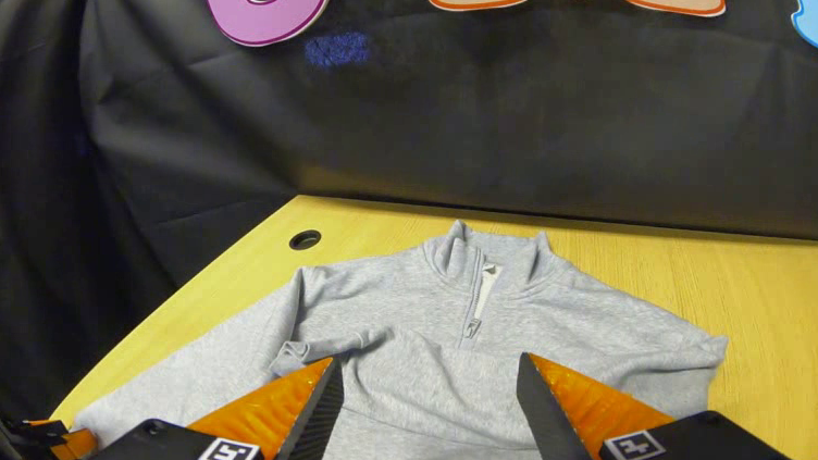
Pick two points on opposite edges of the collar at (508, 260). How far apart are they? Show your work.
True size ≈ 17.6 cm
Edge pixels: (425, 249), (561, 268)
Size in pixels = √((561 − 425)² + (268 − 249)²) = 137 px
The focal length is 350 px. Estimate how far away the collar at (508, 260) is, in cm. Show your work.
Distance from the camera = focal length × true size / size in pixels = 350 × 17.6 / 137 = 45.0 cm
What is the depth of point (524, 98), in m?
0.397
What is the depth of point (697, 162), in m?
0.353
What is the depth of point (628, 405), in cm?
8.8
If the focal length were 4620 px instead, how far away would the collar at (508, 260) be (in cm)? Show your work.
Distance from the camera = focal length × true size / size in pixels = 4620 × 17.6 / 137 = 593.5 cm
